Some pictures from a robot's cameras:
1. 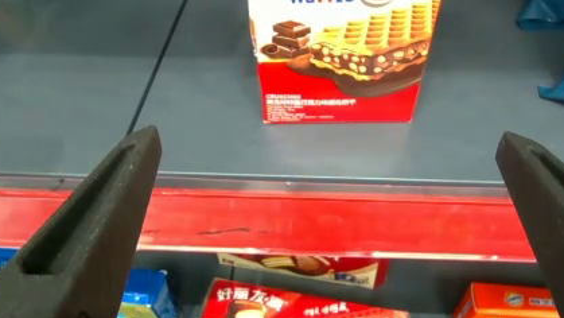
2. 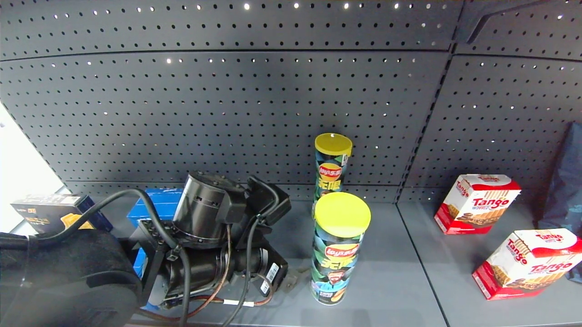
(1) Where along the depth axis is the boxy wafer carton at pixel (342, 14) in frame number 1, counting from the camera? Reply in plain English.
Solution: The camera is separated from the boxy wafer carton at pixel (342, 14) in frame number 1 by 9.0 inches.
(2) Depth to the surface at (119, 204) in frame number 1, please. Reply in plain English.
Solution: From the lens, the surface at (119, 204) in frame number 1 is about 3.7 inches away.
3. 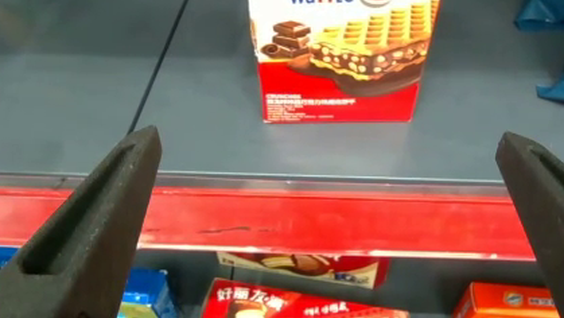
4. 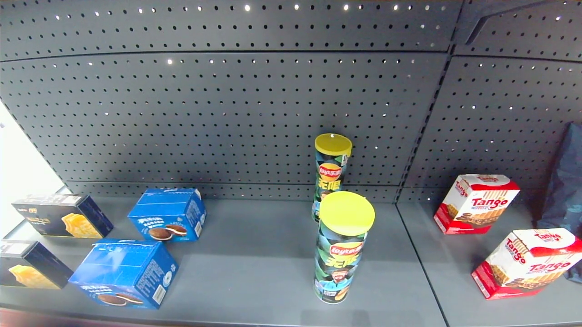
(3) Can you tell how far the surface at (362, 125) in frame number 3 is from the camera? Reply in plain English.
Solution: The distance from the camera to the surface at (362, 125) in frame number 3 is 11.0 inches.
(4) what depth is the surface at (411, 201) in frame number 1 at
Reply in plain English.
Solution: The depth of the surface at (411, 201) in frame number 1 is 9.4 inches.
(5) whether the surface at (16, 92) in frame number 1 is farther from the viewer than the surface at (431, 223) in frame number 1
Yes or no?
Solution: Yes
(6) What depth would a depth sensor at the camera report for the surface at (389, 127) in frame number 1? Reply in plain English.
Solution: In camera coordinates, the surface at (389, 127) in frame number 1 has a depth of 10.9 inches.
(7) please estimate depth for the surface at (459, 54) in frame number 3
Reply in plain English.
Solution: The distance from the camera to the surface at (459, 54) in frame number 3 comes out to 13.0 inches.
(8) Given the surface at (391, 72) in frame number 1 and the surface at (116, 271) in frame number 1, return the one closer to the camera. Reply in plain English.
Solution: When the surface at (391, 72) in frame number 1 and the surface at (116, 271) in frame number 1 are compared by distance to the camera, the closer is the surface at (116, 271) in frame number 1.
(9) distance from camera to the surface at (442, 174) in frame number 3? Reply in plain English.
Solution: The surface at (442, 174) in frame number 3 has a depth from the camera of 9.9 inches.
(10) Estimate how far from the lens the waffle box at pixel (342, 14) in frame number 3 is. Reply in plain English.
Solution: The waffle box at pixel (342, 14) in frame number 3 appears at a camera distance of 9.1 inches.
